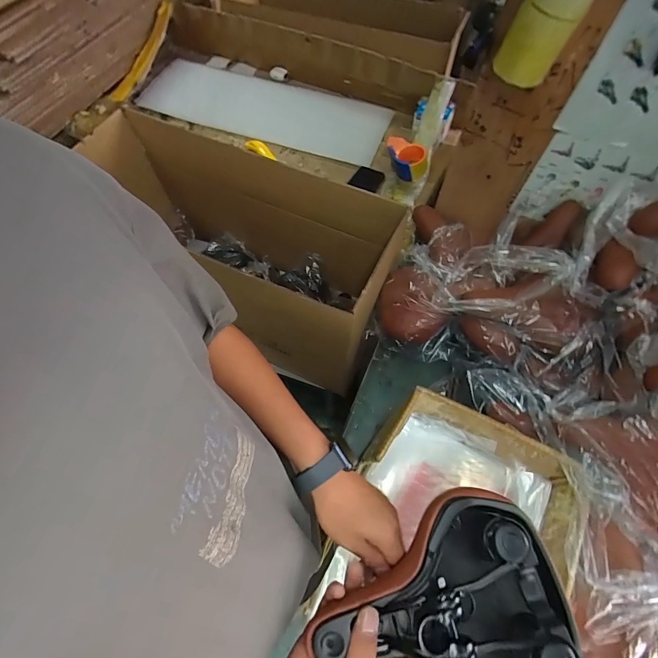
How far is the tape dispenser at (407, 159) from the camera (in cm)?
99.5
